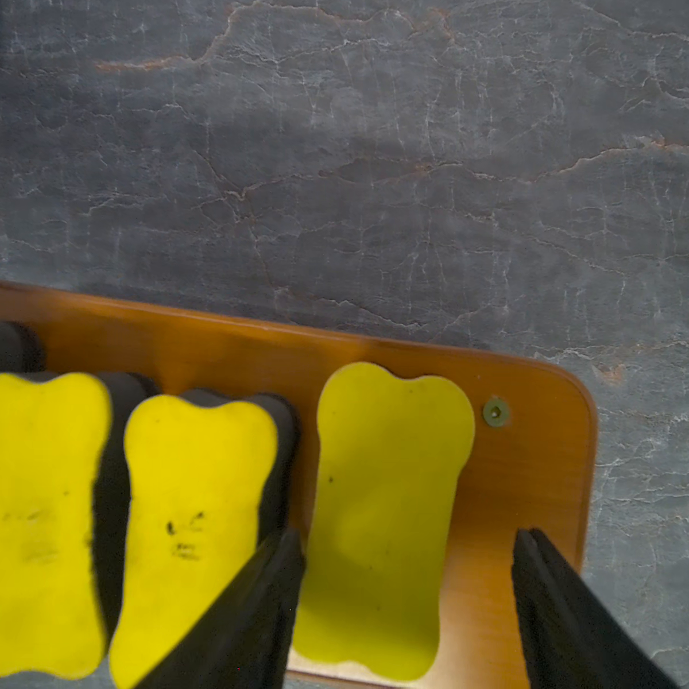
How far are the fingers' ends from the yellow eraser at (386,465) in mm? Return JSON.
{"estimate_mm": 21}
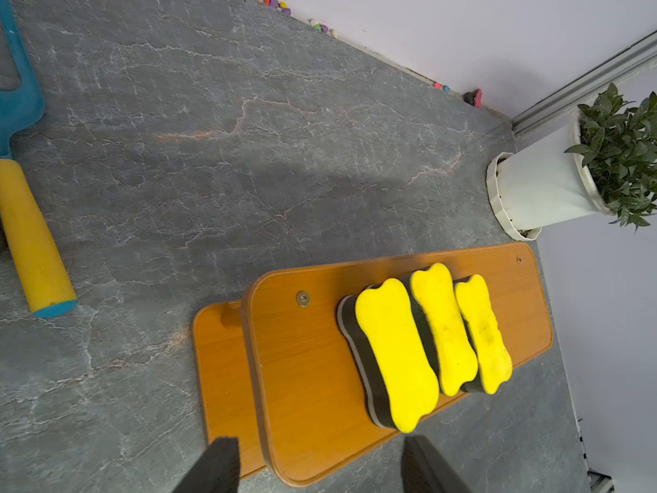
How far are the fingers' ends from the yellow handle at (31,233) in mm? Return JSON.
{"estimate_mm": 229}
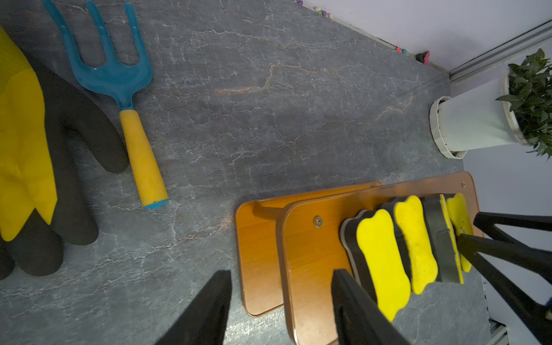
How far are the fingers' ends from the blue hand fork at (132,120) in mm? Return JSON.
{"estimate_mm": 216}
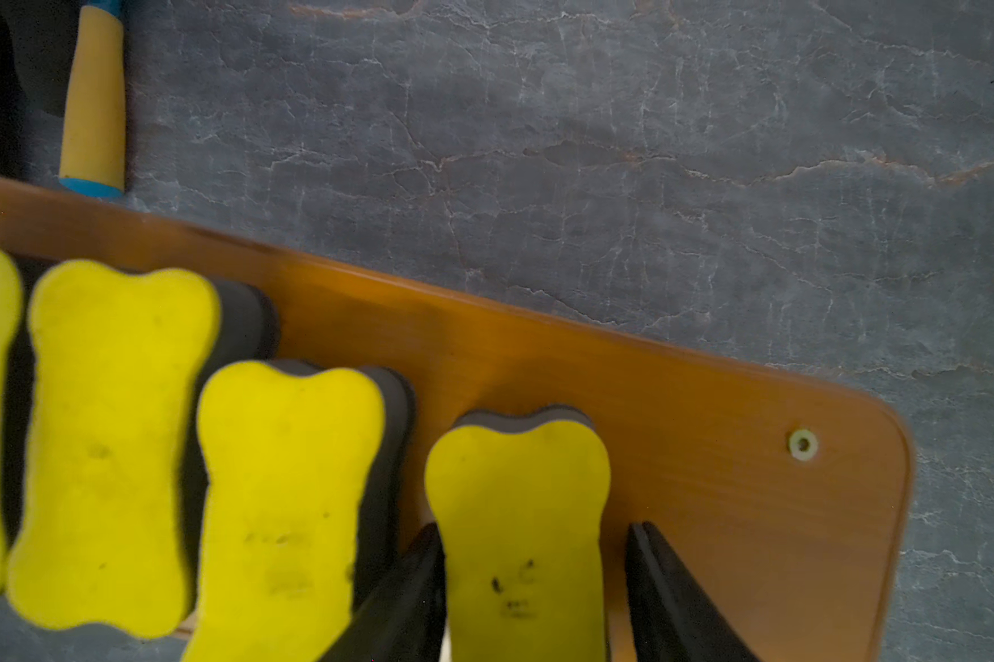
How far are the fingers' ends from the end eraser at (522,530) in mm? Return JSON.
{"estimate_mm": 22}
